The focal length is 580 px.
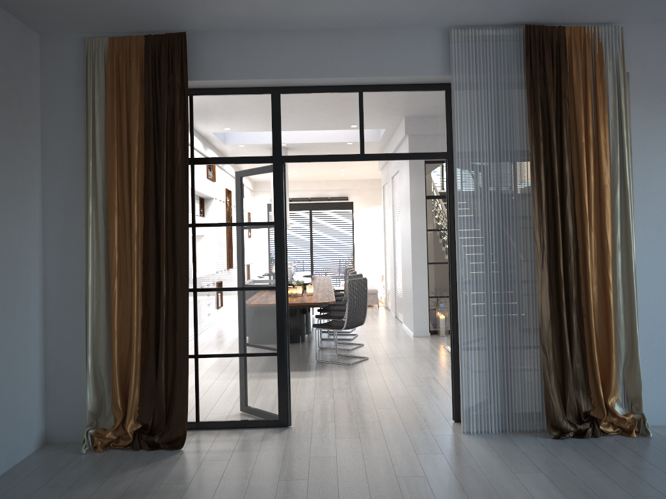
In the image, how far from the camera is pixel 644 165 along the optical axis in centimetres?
441

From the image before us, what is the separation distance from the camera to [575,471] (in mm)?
3548

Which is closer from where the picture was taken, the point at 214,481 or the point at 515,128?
the point at 214,481

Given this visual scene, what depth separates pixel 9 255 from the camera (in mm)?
3878

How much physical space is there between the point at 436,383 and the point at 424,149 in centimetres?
253

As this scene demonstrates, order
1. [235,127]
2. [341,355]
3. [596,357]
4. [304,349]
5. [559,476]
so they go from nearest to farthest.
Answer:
1. [559,476]
2. [596,357]
3. [235,127]
4. [341,355]
5. [304,349]

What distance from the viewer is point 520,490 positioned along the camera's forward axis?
130 inches

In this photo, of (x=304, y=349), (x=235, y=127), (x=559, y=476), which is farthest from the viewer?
(x=304, y=349)

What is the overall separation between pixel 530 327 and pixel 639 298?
2.88 feet

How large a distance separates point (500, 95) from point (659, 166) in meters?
1.34

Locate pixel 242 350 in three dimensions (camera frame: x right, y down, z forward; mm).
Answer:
(-713, 919, 4561)

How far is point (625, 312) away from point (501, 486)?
1.76 m

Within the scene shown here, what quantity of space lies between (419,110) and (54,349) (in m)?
3.35

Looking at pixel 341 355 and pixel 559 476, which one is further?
pixel 341 355

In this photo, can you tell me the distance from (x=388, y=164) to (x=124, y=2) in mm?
8133

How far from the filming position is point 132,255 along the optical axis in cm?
421

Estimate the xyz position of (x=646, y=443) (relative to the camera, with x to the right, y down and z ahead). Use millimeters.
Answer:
(2176, 1451, 3998)

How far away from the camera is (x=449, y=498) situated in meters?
3.22

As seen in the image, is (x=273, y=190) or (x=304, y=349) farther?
(x=304, y=349)

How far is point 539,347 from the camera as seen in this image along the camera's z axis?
4.31 metres

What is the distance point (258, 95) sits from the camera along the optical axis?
15.1 ft

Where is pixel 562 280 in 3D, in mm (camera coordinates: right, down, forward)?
(1678, 336, 4208)

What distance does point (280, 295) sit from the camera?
15.0ft
